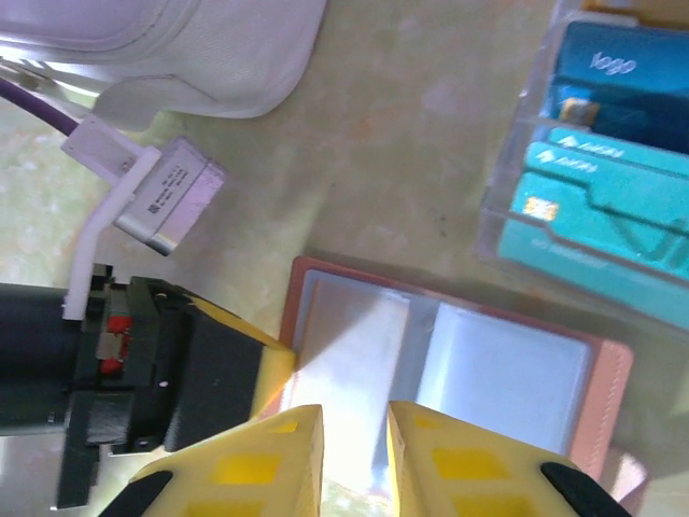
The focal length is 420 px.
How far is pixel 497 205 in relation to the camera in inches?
6.73

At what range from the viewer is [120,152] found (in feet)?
0.53

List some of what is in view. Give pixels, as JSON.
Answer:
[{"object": "clear tray", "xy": [506, 183]}]

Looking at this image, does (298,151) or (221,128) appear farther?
(221,128)

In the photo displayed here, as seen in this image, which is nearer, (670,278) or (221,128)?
(670,278)

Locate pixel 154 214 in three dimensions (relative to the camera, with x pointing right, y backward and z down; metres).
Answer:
(-0.072, -0.155, -0.016)

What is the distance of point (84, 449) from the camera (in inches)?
5.26

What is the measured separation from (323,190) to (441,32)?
10.1cm

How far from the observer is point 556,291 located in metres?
0.18

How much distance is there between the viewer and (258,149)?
25.4 cm

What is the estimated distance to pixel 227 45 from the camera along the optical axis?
0.650ft

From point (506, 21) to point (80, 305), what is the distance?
0.22 m

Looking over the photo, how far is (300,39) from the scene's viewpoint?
0.755ft

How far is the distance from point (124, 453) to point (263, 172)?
160 millimetres

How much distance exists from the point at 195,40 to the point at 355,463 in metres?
0.21

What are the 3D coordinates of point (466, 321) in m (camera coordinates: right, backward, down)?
(0.054, -0.188, 0.028)

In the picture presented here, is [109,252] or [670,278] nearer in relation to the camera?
[670,278]

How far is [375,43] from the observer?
227mm
